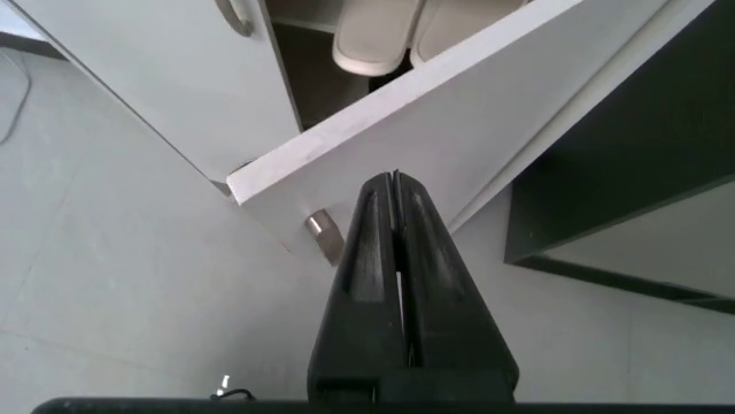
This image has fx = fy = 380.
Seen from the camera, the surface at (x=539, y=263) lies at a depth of 938 mm.
